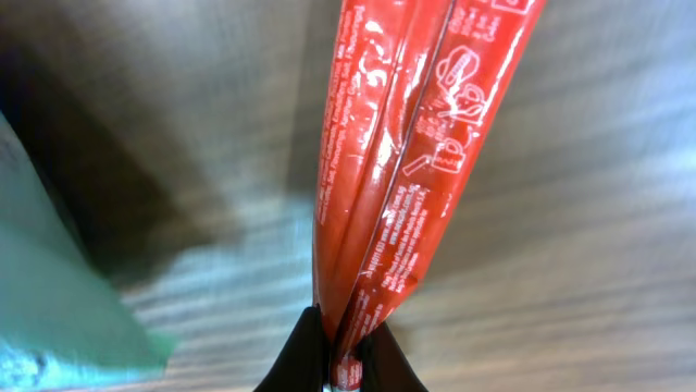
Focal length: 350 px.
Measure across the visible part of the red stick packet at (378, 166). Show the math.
Actual span ≈ 2.8 cm
Edges: (322, 142), (457, 201)
Span in pixels = √((457 − 322)² + (201 − 142)²) = 147 px
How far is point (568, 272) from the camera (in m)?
0.091
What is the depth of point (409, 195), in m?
0.066
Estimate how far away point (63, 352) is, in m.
0.064
